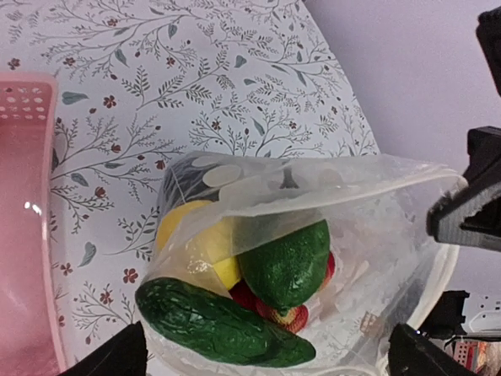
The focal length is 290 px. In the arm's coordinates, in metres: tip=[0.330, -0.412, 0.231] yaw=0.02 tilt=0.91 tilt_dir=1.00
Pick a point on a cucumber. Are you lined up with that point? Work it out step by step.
Cucumber: pixel (203, 320)
Spot straight below the gripper: (215, 325)
Gap right in the picture ≈ -0.006 m
Gap up in the picture ≈ 0.003 m
Picture right, in the arm's axes = (cos(yaw), sin(yaw)) = (cos(0.02), sin(0.02)) = (1.000, 0.020)
Picture up, in the arm's axes = (-sin(yaw), cos(yaw)) = (-0.020, 1.000)
Move = gap right · picture right + gap up · picture up = -0.006 · (1.000, 0.020) + 0.003 · (-0.020, 1.000) = (-0.006, 0.003) m
New position = tip + move = (0.330, -0.412) + (-0.006, 0.003) = (0.324, -0.409) m
Distance to move = √((-0.006)² + 0.003²) = 0.007 m
Lined up (within 0.02 m)? 0.007 < 0.02, so yes
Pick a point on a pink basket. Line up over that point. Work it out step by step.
Pink basket: pixel (21, 276)
Spot straight below the gripper: (215, 325)
Gap right in the picture ≈ -0.132 m
Gap up in the picture ≈ 0.007 m
Picture right, in the arm's axes = (cos(yaw), sin(yaw)) = (cos(0.02), sin(0.02)) = (1.000, 0.020)
Picture up, in the arm's axes = (-sin(yaw), cos(yaw)) = (-0.020, 1.000)
Move = gap right · picture right + gap up · picture up = -0.132 · (1.000, 0.020) + 0.007 · (-0.020, 1.000) = (-0.132, 0.004) m
New position = tip + move = (0.330, -0.412) + (-0.132, 0.004) = (0.198, -0.408) m
Distance to move = √((-0.132)² + 0.004²) = 0.132 m
Lined up before the move (within 0.02 m)? 0.132 ≥ 0.02, so no
